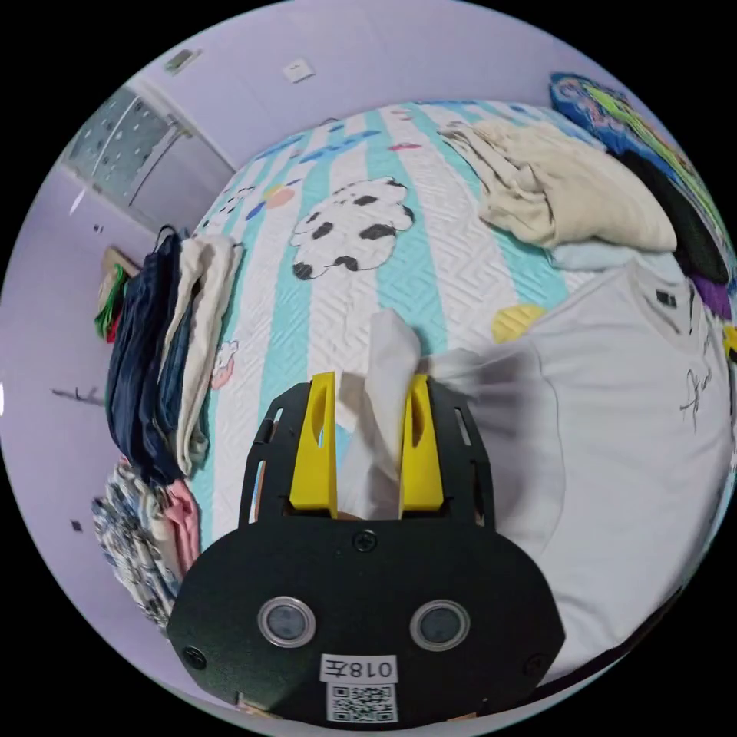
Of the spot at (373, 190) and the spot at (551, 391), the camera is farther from the spot at (373, 190).
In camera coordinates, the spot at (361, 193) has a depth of 0.316 m.
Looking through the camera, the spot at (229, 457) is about 0.273 m away.
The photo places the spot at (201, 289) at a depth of 0.325 m.
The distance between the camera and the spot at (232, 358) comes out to 0.312 m.
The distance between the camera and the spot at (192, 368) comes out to 0.292 m.
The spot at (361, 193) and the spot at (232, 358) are 0.373 m apart.
